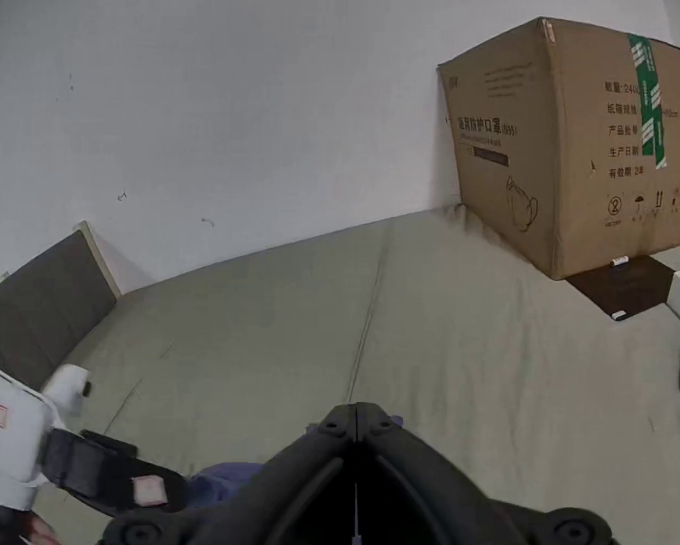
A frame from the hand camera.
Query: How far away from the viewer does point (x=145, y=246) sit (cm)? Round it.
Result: 113
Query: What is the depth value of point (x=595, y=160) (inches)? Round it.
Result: 16
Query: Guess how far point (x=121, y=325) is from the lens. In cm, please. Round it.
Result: 89
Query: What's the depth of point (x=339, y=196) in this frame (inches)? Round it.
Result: 42
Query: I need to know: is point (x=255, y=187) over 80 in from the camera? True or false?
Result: false
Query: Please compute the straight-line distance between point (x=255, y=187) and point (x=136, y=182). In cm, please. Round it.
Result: 49
